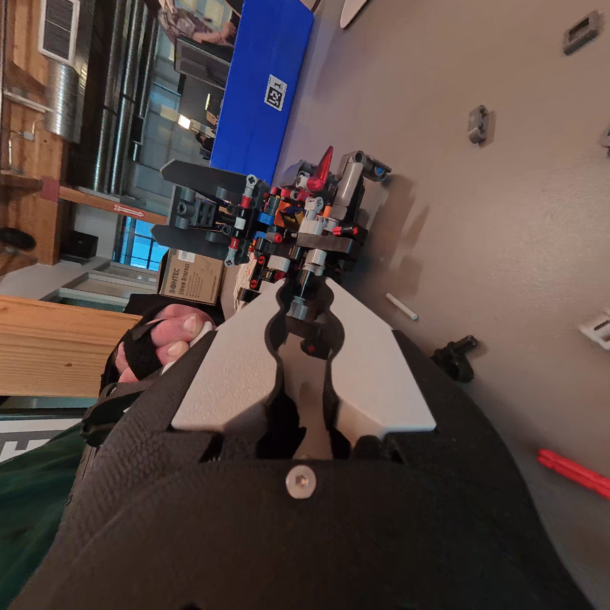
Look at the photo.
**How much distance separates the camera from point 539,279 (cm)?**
Maybe 8.6 cm.

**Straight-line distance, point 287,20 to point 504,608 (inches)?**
Somewhere around 23.4 in.

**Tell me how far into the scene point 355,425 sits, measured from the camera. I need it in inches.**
That's 2.7 in.

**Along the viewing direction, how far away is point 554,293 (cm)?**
The camera is 8.2 cm from point 554,293.

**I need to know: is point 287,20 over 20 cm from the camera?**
yes

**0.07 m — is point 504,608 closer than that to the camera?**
yes

